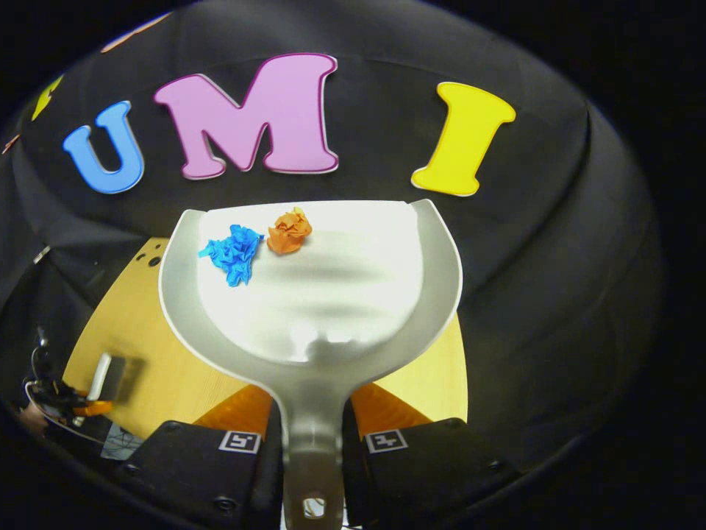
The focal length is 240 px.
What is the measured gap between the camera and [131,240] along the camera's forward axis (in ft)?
1.86

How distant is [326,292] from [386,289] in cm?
4.3

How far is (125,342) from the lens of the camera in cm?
34.9

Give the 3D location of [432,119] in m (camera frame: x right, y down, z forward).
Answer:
(0.142, -0.262, 0.296)

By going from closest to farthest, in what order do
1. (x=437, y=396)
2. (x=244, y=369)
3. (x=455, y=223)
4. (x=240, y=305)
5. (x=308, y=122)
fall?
(x=244, y=369), (x=240, y=305), (x=308, y=122), (x=437, y=396), (x=455, y=223)

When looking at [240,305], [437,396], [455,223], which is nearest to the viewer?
[240,305]

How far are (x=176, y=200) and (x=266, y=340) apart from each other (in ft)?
1.75

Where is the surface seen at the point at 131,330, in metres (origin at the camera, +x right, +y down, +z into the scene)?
(-0.559, 0.193, 0.379)

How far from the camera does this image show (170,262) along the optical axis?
0.13 m

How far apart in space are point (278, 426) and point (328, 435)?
0.02m

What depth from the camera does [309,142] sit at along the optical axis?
342 mm

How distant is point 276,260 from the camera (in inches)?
6.64

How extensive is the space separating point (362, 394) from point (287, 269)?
4.34 inches

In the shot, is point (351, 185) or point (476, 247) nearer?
point (351, 185)

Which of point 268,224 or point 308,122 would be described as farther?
point 308,122

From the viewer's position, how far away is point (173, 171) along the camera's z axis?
36.1cm

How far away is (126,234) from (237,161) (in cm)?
62.1

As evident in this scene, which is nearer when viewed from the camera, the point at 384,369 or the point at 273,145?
the point at 384,369

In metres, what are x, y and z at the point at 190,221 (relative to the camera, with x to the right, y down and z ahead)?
(-0.127, -0.041, 0.153)

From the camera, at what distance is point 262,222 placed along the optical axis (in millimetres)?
173

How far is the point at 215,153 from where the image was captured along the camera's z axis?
0.34 metres

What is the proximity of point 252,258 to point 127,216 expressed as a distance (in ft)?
2.28

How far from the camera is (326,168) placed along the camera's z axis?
1.285 ft
